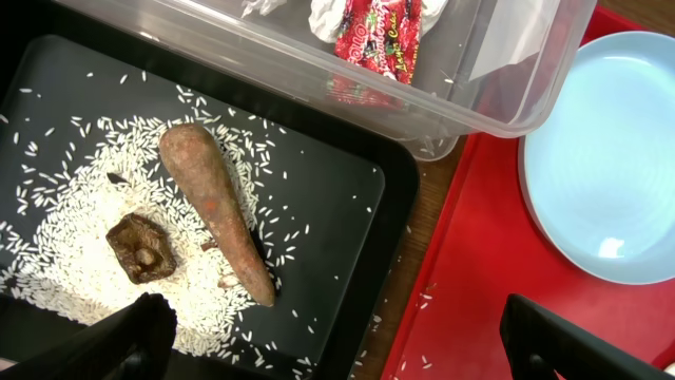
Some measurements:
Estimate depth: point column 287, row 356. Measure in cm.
about 23.6 cm
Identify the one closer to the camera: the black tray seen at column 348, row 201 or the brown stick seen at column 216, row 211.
the brown stick
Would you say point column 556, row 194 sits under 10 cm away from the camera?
no
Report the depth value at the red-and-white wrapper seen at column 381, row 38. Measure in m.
about 0.216 m
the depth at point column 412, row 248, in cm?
about 24.9 cm
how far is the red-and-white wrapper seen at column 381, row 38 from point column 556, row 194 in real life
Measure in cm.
about 17.5 cm
